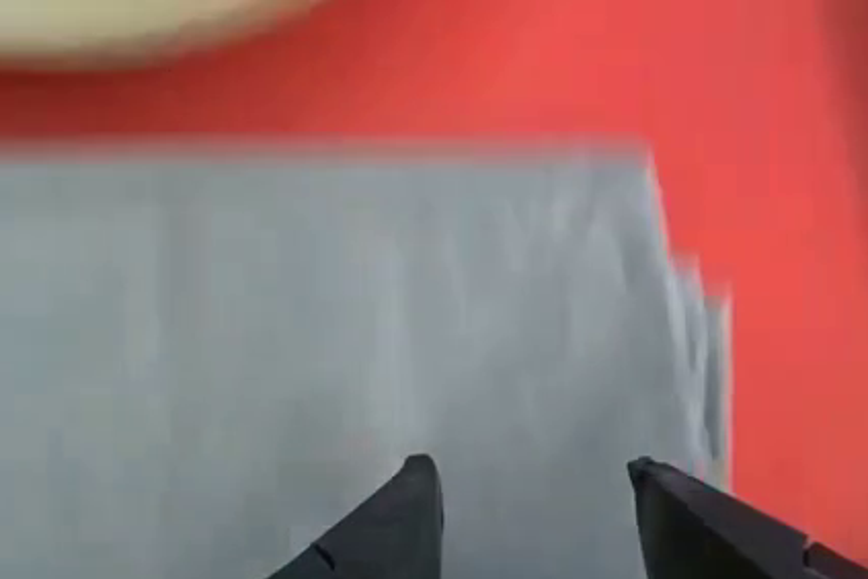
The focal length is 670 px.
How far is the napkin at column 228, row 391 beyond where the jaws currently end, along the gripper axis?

~1.8 in

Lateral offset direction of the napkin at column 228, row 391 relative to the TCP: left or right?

left

